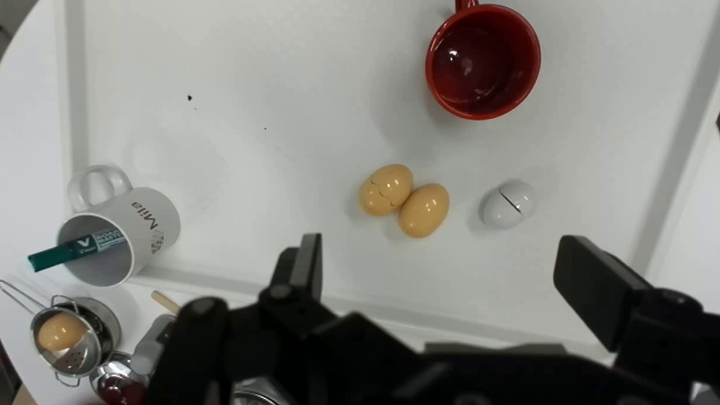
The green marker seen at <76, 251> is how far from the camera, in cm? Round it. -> Approximately 45 cm.
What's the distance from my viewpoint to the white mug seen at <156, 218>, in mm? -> Somewhere near 482 mm.
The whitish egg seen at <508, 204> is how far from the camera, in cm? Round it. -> Roughly 42 cm.
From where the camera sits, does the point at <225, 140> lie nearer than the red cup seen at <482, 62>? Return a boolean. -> False
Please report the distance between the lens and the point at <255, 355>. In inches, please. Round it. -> Looks like 4 in.
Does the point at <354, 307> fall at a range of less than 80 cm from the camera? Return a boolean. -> True
